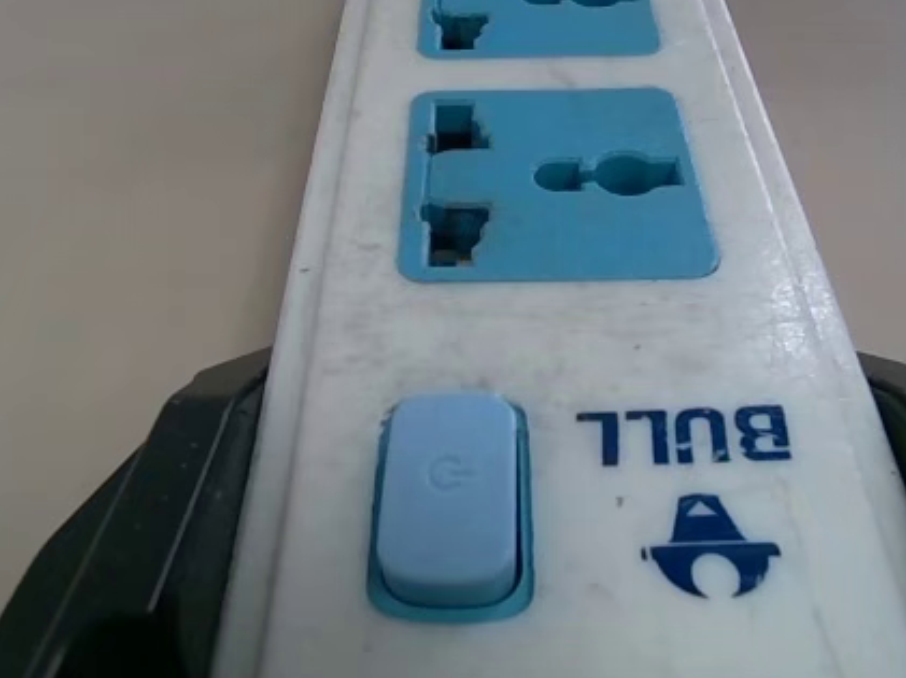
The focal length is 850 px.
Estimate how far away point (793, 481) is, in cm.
6.8
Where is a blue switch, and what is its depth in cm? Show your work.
Position in the image: (450, 506)
Opposite edges: (449, 394), (449, 620)
Apparent size = 620 - 394 = 226 px
Physical size ≈ 1.8 cm
Depth = focal length × physical size / apparent size = 850 × 1.8 / 226 = 6.8 cm
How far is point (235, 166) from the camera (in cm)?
13.7
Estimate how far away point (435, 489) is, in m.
0.066
